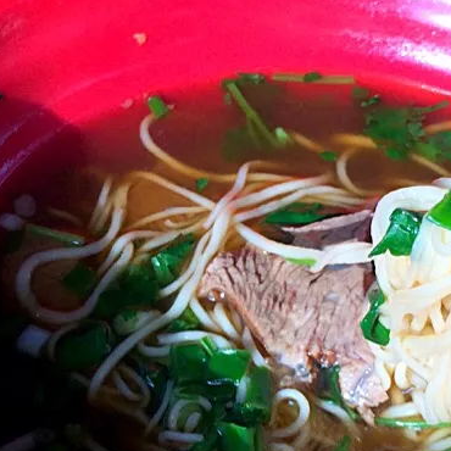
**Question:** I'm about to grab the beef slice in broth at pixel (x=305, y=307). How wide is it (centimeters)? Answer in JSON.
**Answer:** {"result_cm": 3.7}

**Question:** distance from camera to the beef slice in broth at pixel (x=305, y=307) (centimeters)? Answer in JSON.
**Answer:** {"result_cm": 33.9}

